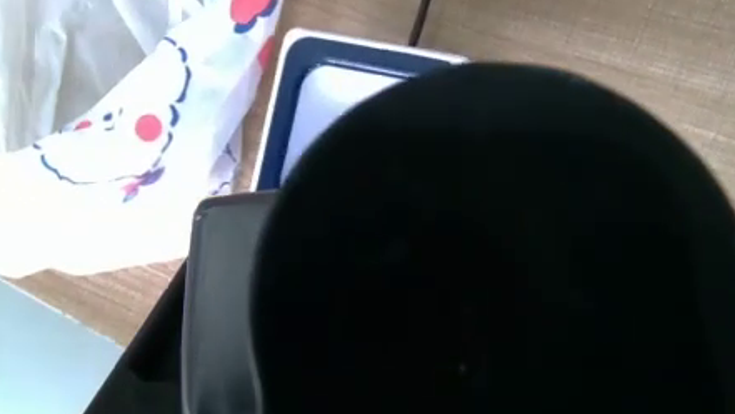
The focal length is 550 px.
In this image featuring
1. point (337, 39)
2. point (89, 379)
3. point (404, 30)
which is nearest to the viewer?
point (337, 39)

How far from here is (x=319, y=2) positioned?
13.40 inches

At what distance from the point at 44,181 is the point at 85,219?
0.091 feet

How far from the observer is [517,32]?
0.309m

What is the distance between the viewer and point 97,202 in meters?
0.282

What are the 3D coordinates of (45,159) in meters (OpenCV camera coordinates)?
(-0.165, -0.024, 0.275)

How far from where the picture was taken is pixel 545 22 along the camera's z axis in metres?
0.307

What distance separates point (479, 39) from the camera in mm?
314

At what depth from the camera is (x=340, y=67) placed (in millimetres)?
256

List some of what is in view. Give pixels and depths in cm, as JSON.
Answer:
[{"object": "bag", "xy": [40, 109], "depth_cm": 37.3}]

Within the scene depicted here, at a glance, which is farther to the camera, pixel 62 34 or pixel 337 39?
pixel 62 34

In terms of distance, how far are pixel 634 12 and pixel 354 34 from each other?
15.3 cm

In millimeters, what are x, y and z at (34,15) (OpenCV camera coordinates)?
(-224, -128, 365)

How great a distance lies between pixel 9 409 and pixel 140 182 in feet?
4.037

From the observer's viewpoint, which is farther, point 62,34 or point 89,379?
point 89,379

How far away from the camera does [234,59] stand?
287 mm

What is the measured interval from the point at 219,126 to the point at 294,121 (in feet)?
0.175

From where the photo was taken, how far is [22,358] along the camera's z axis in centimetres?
119.6
